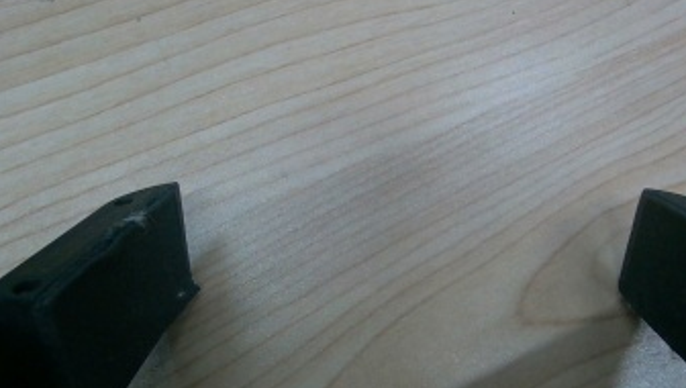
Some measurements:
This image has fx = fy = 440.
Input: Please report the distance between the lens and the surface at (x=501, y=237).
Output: Around 96 millimeters.
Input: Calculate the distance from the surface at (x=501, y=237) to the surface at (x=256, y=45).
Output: Around 81 millimeters.
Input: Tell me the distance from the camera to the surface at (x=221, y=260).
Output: Around 97 millimeters.
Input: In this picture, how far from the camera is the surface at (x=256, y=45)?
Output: Around 121 millimeters.
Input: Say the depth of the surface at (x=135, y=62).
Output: Around 120 millimeters.
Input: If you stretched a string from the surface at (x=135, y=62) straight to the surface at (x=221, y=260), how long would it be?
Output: Around 62 millimeters.
